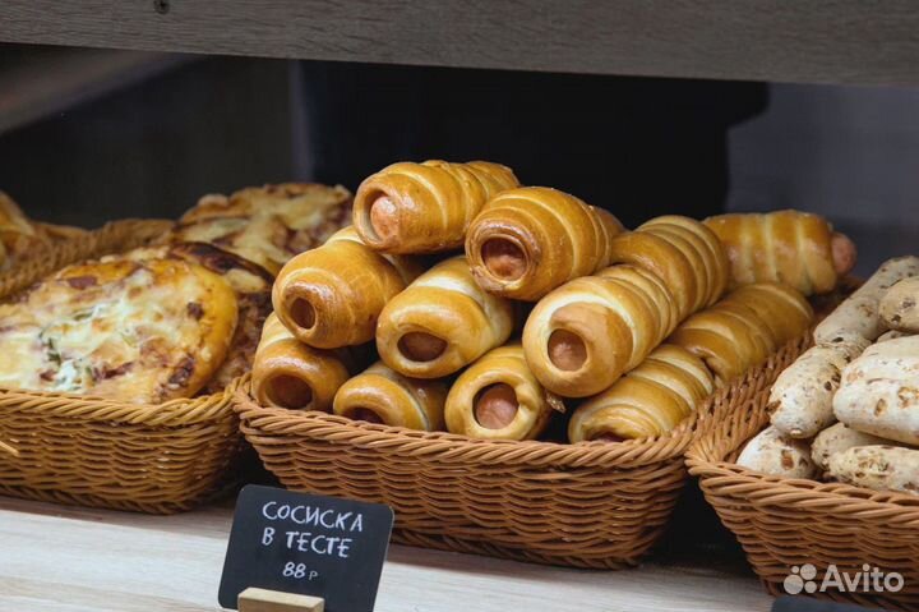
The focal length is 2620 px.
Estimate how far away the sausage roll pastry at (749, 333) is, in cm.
164.9
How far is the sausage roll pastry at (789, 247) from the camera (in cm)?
174.5
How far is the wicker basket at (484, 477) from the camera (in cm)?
153.9
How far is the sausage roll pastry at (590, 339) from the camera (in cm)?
152.5
